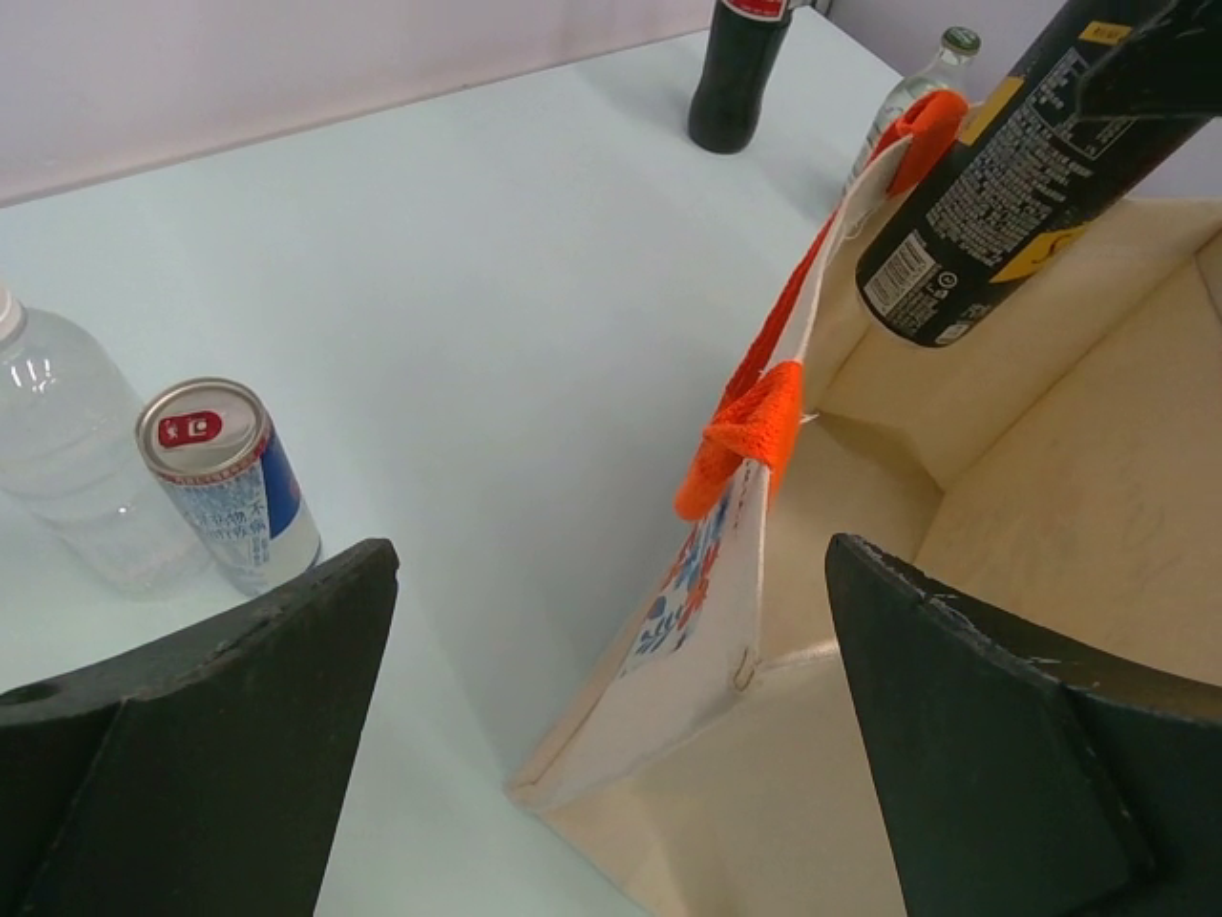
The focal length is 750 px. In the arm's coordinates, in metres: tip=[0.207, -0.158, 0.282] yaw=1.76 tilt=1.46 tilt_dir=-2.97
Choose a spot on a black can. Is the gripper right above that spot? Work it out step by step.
Black can: at (965, 211)
Spot straight below the gripper: (548, 784)
Offset right in the image ≈ 0.133 m
Offset up in the image ≈ 0.158 m
Image right, in the arm's axes = (cos(yaw), sin(yaw)) = (cos(1.76), sin(1.76)) = (-0.188, 0.982)
Image up, in the arm's axes = (-sin(yaw), cos(yaw)) = (-0.982, -0.188)
Move = offset right · image right + offset up · image up = 0.133 · (-0.188, 0.982) + 0.158 · (-0.982, -0.188) = (-0.180, 0.101) m
New position = tip + move = (0.207, -0.158) + (-0.180, 0.101) = (0.027, -0.057) m
Length of the move = √((-0.180)² + 0.101²) = 0.206 m
Lined up (within 0.02 m)? 0.206 ≥ 0.02, so no
